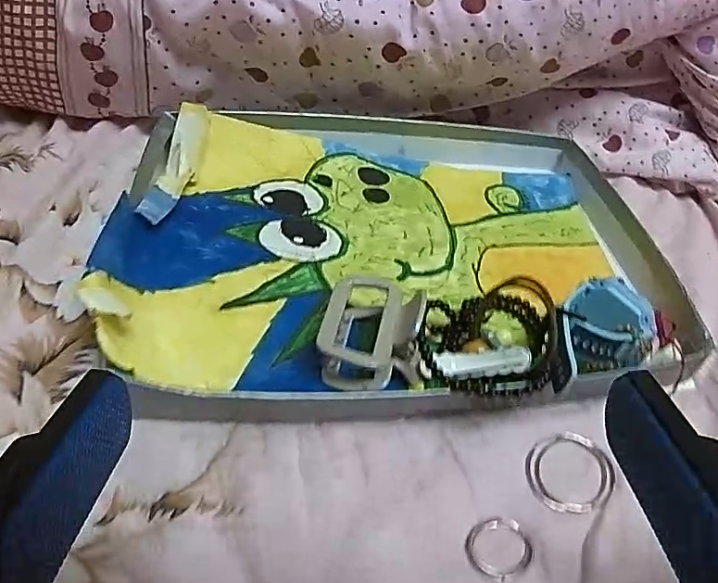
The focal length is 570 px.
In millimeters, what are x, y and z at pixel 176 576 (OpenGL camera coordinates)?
(-72, -117, -200)

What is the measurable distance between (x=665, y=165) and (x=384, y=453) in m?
0.396

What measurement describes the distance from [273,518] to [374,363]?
0.086 meters

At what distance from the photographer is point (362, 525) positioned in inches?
9.34

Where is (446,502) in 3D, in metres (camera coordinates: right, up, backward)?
(0.040, -0.099, -0.251)

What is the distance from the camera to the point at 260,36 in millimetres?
370

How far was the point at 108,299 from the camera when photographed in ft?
0.819

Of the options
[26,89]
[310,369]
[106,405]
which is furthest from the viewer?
[26,89]

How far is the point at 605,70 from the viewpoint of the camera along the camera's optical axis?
1.619 ft

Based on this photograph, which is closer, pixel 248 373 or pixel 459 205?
pixel 248 373

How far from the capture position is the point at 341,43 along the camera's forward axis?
1.250 ft

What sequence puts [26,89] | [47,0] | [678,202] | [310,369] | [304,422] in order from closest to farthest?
[304,422], [310,369], [47,0], [26,89], [678,202]

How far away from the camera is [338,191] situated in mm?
415

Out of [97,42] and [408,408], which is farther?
[97,42]

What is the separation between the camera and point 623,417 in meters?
0.103

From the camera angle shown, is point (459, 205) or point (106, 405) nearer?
point (106, 405)

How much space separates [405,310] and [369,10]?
0.221 m

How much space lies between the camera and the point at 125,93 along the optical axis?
396 mm

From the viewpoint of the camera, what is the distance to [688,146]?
0.476 meters

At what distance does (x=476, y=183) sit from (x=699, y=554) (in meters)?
0.403

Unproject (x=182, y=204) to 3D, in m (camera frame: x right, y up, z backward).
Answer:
(-0.121, 0.058, -0.376)

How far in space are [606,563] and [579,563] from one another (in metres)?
0.014

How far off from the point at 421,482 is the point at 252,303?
139mm
